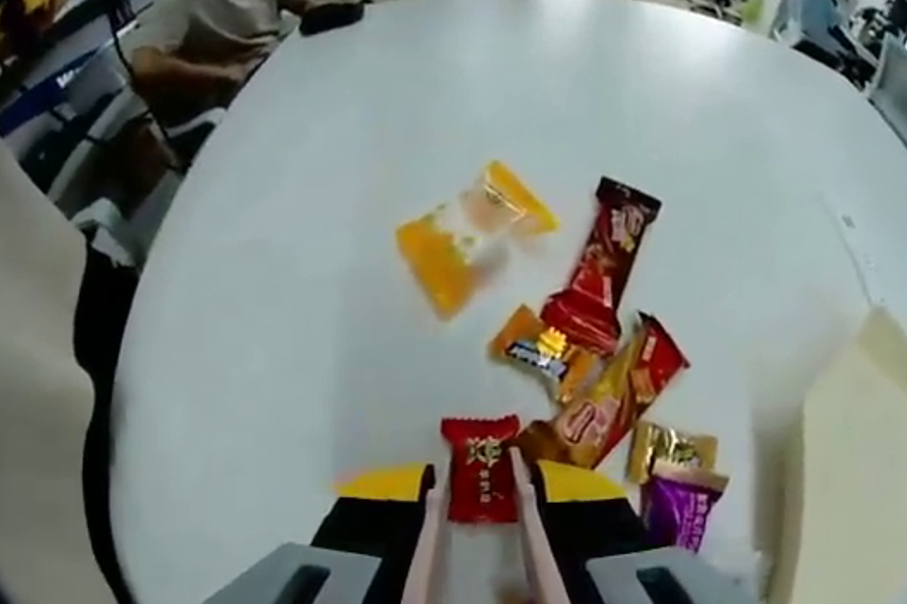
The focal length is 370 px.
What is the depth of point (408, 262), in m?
0.182
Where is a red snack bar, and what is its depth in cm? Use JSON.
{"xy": [582, 308], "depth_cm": 15.8}
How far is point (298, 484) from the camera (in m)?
0.133
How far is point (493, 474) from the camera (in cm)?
12.2
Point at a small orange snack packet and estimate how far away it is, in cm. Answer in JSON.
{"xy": [455, 246], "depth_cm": 16.7}
